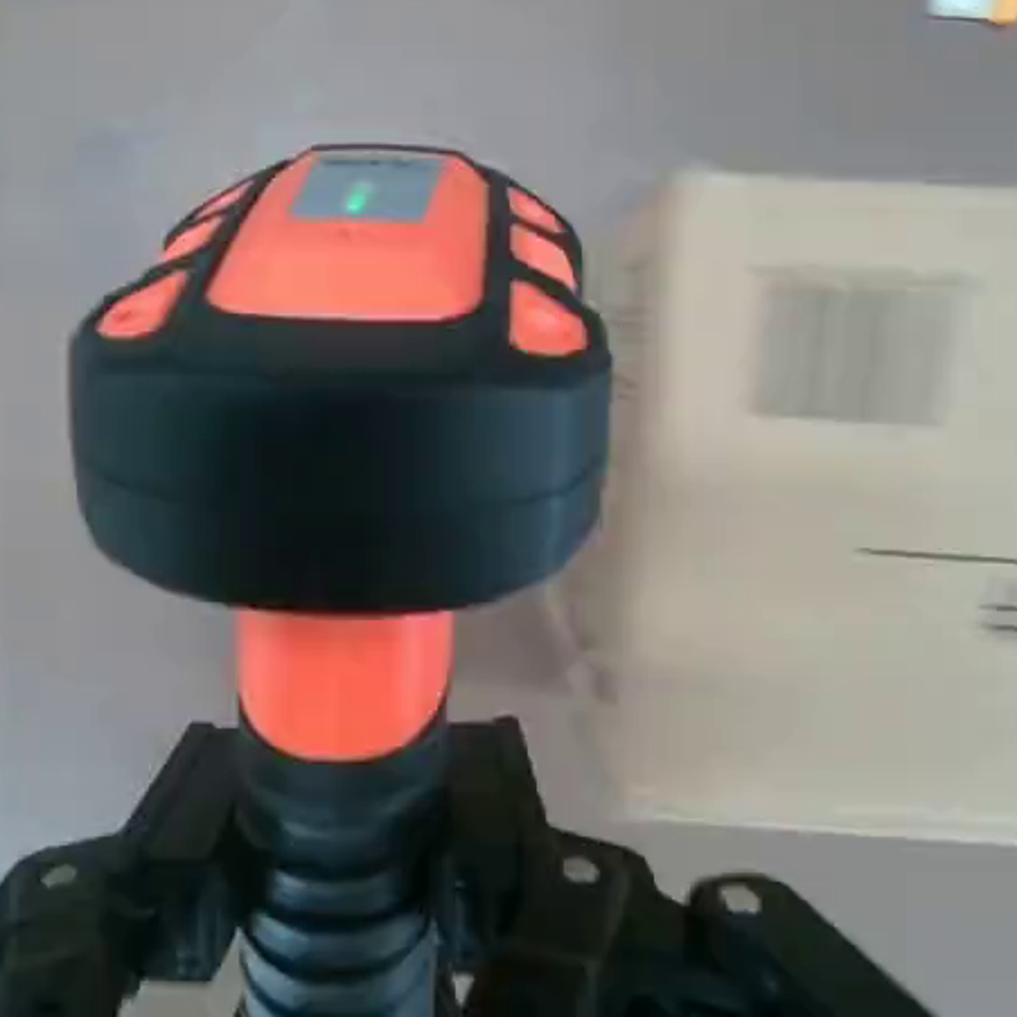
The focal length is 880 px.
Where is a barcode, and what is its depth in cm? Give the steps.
Location: (855, 346)
Opposite edges: (761, 339), (950, 351)
Span in pixels = sqrt((950 - 761)^2 + (351 - 339)^2) = 189 px
Physical span ≈ 5.4 cm
Distance from the camera = focal length * physical span / span in pixels = 880 * 5.4 / 189 = 25.1 cm
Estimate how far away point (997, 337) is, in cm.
24.3
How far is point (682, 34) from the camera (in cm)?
44.6
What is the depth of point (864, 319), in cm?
24.3
